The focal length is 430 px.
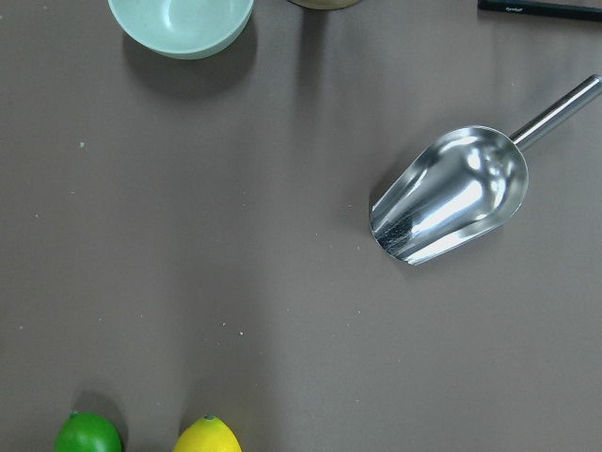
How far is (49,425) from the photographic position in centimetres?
43.0

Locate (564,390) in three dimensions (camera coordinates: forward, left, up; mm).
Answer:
(428, -259, -164)

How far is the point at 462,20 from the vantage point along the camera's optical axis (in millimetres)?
440

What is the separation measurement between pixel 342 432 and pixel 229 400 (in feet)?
0.379

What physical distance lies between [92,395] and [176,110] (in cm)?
29.6

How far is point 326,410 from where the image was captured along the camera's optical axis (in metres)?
0.429

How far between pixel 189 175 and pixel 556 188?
0.367 metres

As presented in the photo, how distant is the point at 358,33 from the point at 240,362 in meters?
0.350

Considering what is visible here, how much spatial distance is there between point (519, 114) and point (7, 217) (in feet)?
1.723

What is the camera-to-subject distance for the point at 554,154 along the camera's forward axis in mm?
435

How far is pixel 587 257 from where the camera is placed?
1.418 feet

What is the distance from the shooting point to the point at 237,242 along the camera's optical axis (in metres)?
0.435

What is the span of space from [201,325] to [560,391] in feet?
1.182

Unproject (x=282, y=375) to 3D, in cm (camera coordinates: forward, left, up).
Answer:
(43.0, 1.9, -14.9)

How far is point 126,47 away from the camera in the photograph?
1.447ft

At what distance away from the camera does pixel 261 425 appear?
0.429m

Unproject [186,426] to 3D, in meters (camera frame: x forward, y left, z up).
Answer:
(0.429, 0.114, -0.199)

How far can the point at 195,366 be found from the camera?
1.414 ft
